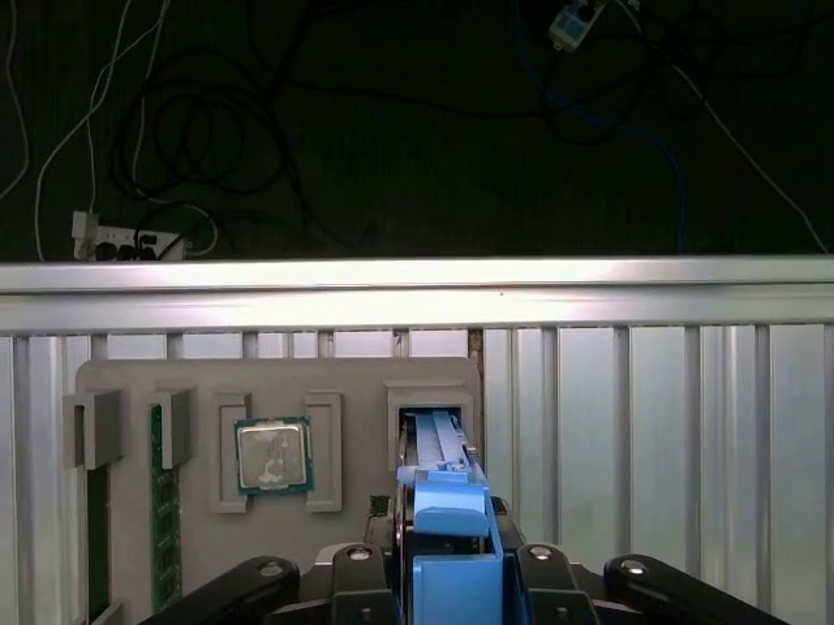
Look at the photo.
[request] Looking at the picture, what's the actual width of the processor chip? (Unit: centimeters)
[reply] 3.5 centimeters
